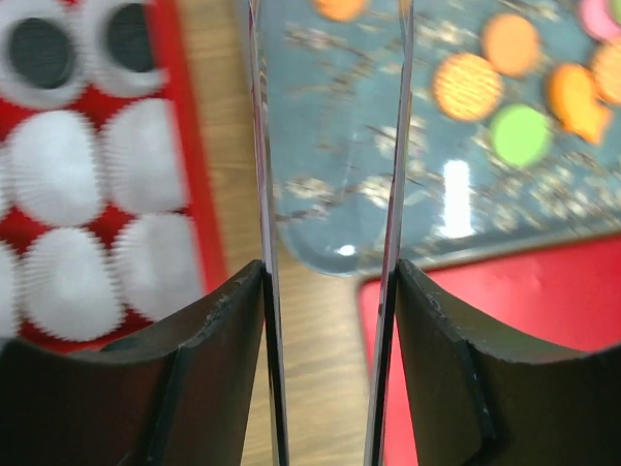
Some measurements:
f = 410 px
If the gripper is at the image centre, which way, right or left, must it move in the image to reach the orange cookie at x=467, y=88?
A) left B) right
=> B
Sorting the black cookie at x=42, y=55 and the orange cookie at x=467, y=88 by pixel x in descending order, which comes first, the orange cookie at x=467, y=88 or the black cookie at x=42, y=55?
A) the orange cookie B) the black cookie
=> A
